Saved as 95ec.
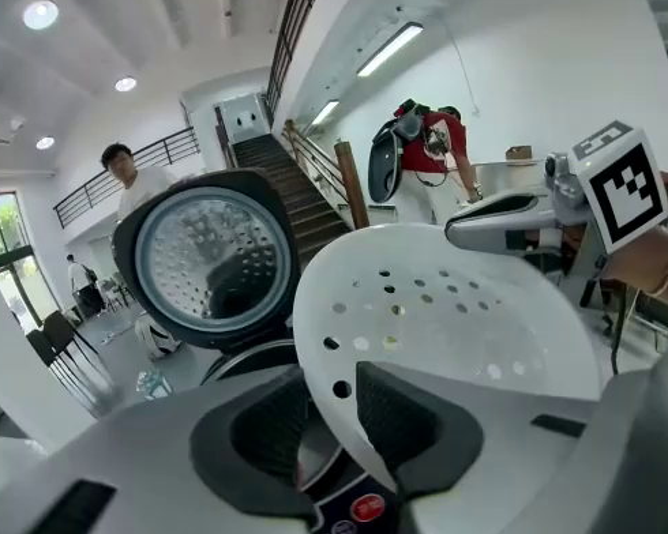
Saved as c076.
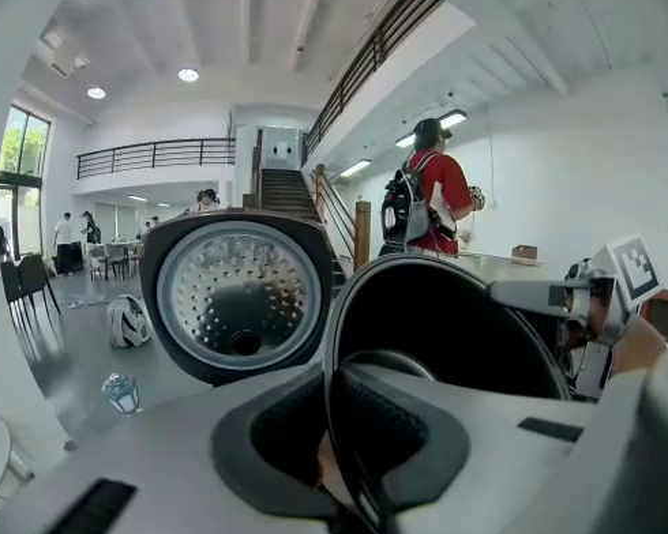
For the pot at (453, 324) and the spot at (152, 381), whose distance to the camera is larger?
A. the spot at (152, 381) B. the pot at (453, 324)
A
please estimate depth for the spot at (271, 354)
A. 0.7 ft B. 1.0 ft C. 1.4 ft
B
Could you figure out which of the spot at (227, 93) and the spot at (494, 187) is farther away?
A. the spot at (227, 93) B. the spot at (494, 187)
A
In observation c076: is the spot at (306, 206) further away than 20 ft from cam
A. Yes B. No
B
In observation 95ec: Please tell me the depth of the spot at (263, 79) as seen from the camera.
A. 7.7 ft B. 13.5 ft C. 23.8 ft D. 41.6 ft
B
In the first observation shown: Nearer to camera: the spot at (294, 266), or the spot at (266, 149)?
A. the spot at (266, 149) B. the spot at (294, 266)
B
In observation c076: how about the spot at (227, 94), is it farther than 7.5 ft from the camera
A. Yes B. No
A
